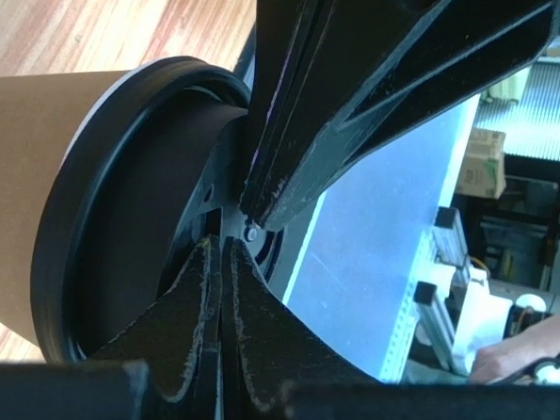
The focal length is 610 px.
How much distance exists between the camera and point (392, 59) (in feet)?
0.350

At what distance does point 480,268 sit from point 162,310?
1026 mm

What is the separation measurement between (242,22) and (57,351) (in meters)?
0.251

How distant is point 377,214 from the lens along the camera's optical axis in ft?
2.024

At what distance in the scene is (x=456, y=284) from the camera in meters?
0.973

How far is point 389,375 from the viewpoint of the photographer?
0.780 metres

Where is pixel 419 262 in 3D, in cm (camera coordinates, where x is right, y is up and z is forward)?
(17.8, -6.6, 81.7)

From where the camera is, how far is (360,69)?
0.108 metres

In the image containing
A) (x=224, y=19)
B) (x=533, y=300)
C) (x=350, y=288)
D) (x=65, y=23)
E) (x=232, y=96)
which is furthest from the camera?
(x=533, y=300)

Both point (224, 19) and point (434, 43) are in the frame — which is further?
point (224, 19)

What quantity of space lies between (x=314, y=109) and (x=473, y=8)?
0.038m

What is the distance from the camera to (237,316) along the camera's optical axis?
0.312 feet

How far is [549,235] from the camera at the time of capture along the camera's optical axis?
4.427 metres

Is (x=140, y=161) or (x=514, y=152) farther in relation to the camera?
(x=514, y=152)

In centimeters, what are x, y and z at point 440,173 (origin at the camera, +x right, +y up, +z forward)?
(21.2, 5.0, 83.8)

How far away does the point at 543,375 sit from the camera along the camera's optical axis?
0.951 metres

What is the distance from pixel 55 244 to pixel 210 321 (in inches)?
1.72
